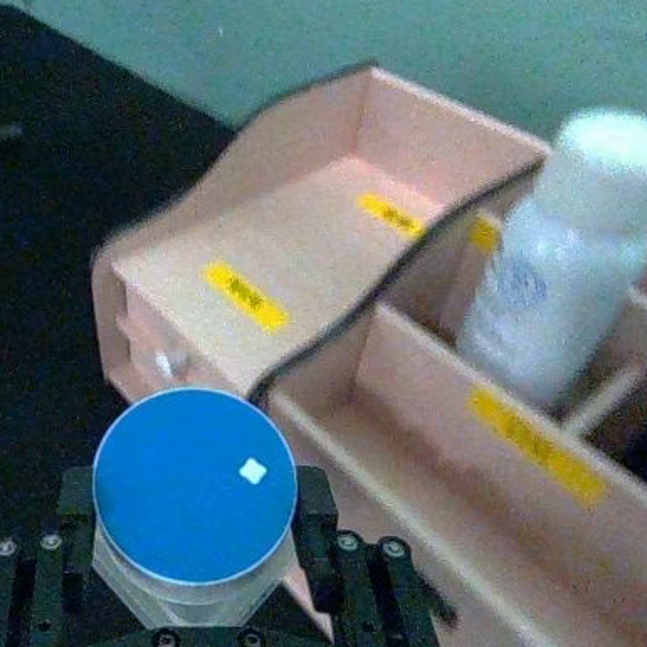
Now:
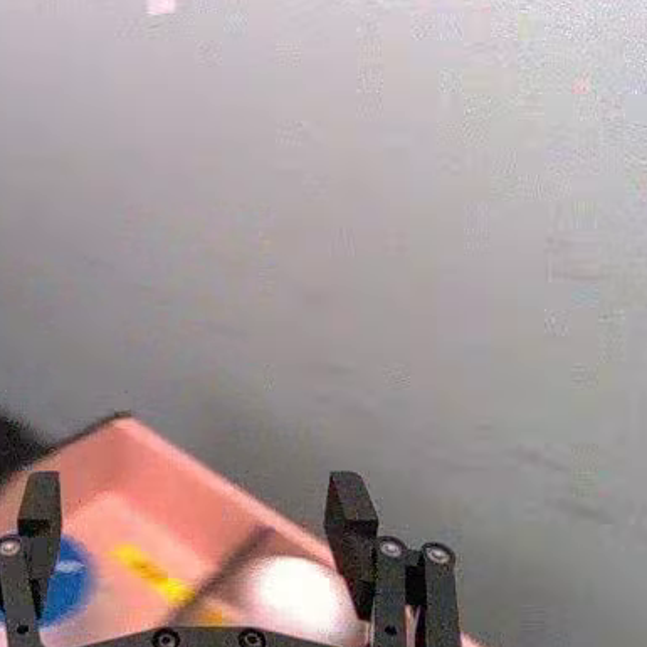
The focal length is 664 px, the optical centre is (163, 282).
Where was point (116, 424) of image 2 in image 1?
[365, 73]
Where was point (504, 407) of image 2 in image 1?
out of view
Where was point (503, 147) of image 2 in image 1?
out of view
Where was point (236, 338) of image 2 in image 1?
out of view
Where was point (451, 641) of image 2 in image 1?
on the gripper
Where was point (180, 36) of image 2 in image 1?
out of view
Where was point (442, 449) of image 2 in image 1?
out of view
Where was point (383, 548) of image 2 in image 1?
on the gripper
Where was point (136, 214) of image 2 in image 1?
out of view
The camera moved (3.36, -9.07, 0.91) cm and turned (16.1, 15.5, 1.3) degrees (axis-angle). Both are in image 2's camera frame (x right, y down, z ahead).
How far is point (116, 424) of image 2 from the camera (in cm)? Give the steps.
Same point in image 1: (365, 73)
Lens distortion: small
Without the rotation = (365, 73) rotated by (-16.1, -15.5, -1.3) degrees = (171, 269)
Parallax in y = 269 - 424 = -155 px
Pixels from centre = 269 - 282 = -13 px
Depth = (focal length · move down - pixels from centre · move ahead) / parallax = (664 · (-9.07) - (-13) · 0.91) / (-155) = (-6022.48 - (-11.83)) / (-155) = -6010.65 / (-155) = 38.8 cm
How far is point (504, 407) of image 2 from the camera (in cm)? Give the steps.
Same point in image 1: out of view, so can't triangulate
Depth by eye ≈ 32.9 cm
